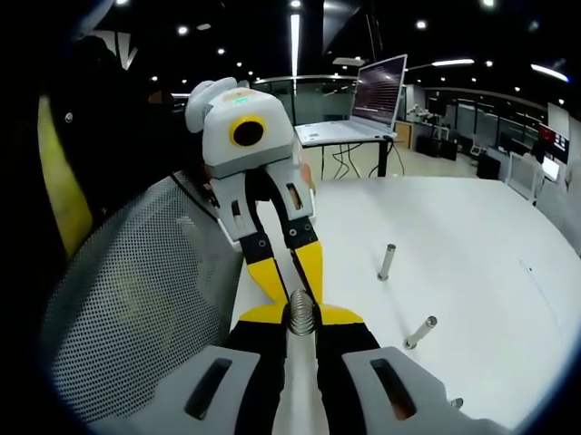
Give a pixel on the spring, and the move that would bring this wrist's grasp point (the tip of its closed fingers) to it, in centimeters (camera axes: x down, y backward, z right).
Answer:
(301, 313), offset (-0.5, 1.6, -0.1)

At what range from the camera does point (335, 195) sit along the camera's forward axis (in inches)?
18.99

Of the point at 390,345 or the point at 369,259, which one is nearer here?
the point at 390,345

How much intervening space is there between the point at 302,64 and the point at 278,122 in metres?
5.71

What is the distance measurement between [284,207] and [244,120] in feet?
0.25

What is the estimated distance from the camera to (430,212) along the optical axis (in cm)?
38.2

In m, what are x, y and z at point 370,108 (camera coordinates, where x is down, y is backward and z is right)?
(-0.370, -0.521, 0.240)

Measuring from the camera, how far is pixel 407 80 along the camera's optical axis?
11.856 ft

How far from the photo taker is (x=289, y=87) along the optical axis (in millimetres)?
4449

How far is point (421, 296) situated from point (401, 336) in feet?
0.23

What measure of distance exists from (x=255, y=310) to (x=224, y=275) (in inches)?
7.80

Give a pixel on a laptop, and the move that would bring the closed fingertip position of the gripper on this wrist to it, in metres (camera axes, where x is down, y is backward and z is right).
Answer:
(376, 90), offset (-0.479, -0.346, 0.247)

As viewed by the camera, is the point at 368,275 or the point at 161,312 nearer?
the point at 161,312

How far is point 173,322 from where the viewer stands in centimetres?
15.8

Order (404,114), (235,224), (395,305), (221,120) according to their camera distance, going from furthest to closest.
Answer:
(404,114), (395,305), (235,224), (221,120)

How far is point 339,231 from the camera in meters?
0.35

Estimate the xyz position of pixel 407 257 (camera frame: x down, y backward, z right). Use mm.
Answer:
(61, -276, 180)

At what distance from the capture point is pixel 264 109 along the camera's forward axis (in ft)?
0.38

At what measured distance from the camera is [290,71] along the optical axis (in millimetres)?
4099
